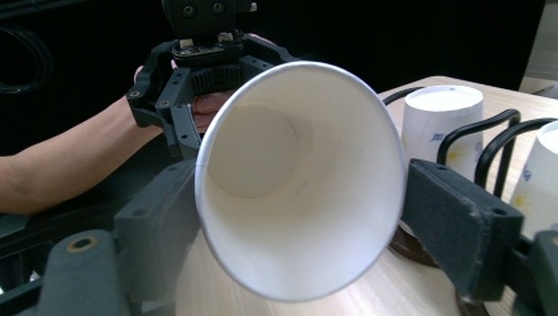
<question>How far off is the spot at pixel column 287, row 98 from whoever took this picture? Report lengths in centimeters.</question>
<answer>Somewhere near 12.2 cm.</answer>
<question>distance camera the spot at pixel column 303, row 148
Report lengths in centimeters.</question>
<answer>Somewhere near 14.8 cm.</answer>
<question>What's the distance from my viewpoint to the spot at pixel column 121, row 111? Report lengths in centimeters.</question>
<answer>Roughly 32.6 cm from the viewpoint.</answer>
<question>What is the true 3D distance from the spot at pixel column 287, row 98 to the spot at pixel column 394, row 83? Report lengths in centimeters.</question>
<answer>About 97.5 cm, straight-line.</answer>
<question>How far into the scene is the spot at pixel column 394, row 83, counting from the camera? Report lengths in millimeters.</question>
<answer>Estimated at 984 mm.</answer>
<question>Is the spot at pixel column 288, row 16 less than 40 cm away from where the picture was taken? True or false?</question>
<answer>false</answer>
